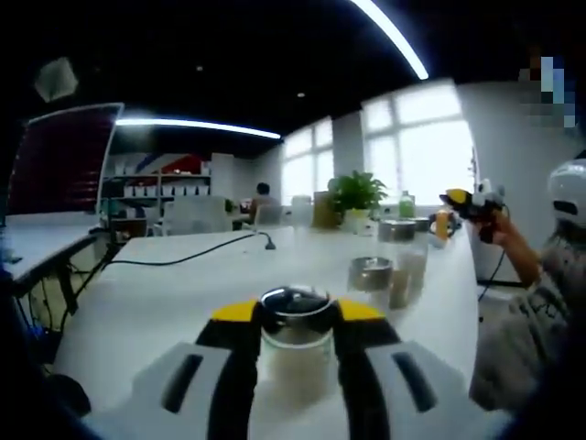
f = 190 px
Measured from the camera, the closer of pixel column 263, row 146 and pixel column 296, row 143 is pixel column 296, row 143.
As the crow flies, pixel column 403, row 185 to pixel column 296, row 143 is 2.76 m.
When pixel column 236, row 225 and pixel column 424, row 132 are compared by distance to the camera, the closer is pixel column 424, row 132.
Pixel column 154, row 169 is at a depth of 3.97 m.
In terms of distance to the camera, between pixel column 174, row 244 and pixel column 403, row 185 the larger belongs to pixel column 403, row 185.
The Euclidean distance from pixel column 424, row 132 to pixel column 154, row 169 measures 5.95 m.
